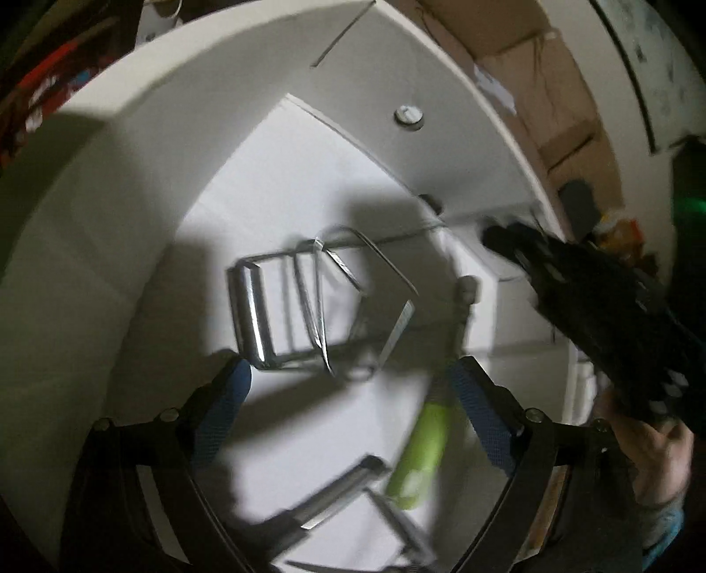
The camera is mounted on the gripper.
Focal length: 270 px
Distance between the lime-green handle at pixel (419, 454) and the rack at pixel (305, 318) please
(Unit: inches) No need to be exact.
5
What is the distance between the camera and the rack at pixel (305, 318)? (Unit: inches) No need to be exact.
6
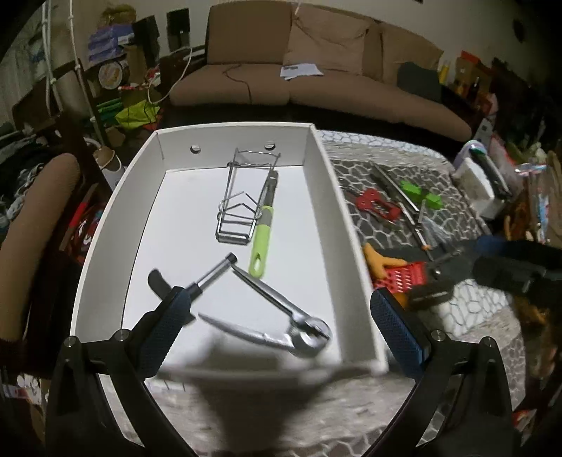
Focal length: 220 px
Distance between the spot at pixel (218, 103) and the green-handled peeler at pixel (261, 242) please
(Unit: inches) No need to be exact.
35
What is the distance between the camera and the green-handled peeler at pixel (261, 242)? (Unit: inches) No need to be exact.
13
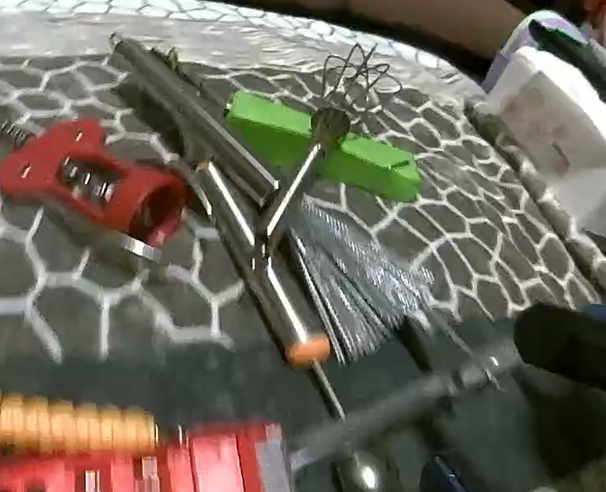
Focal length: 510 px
Distance between the spot at pixel (390, 234) and the spot at pixel (127, 287) please
(Unit: inches) No need to be exact.
6
What is the distance between the camera and the spot at pixel (319, 468)? (Unit: inches) No need to be exact.
7
